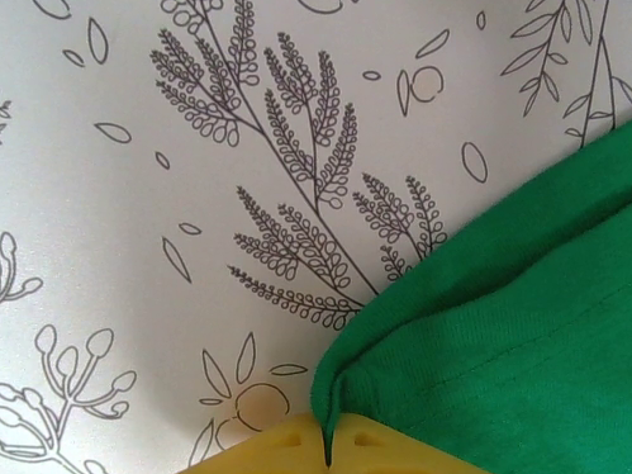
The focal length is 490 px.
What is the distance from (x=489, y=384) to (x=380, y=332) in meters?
0.023

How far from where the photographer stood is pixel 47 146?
0.272 ft

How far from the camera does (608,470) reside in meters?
0.099

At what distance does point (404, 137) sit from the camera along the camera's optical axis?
0.290 ft

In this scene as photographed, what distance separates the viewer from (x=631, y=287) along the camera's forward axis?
90mm

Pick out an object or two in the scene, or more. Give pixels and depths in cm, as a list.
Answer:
- green shirt [542, 371]: 9.2 cm

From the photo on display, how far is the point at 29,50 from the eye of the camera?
8.0 centimetres

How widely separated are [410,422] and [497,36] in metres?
0.072

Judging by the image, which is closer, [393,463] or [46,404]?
[393,463]

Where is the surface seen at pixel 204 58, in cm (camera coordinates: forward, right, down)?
(8.3, -1.8, -2.9)

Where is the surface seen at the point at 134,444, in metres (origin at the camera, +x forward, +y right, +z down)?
(0.094, -0.035, 0.040)

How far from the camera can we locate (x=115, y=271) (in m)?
0.088

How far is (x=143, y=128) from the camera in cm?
8.4

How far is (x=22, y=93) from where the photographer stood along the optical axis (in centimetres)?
8.1

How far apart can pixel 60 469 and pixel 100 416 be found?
0.047 ft

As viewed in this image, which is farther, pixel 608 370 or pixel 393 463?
pixel 608 370

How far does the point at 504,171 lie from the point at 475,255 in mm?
16
